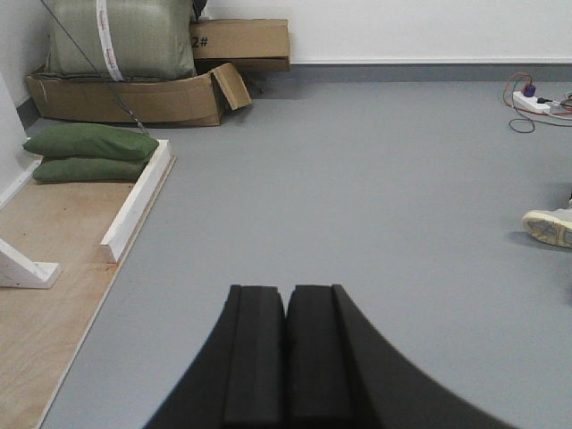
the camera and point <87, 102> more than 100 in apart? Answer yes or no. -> no
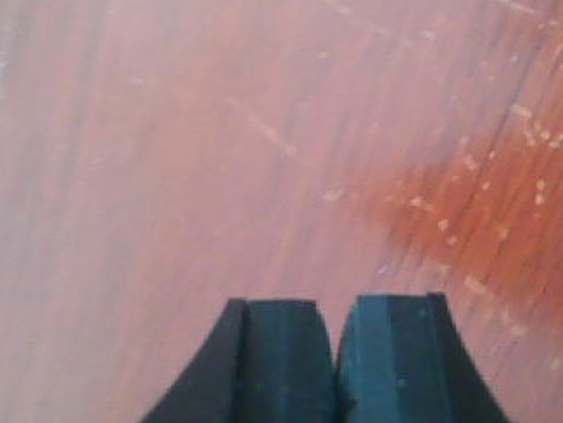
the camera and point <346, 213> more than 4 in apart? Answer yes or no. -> yes
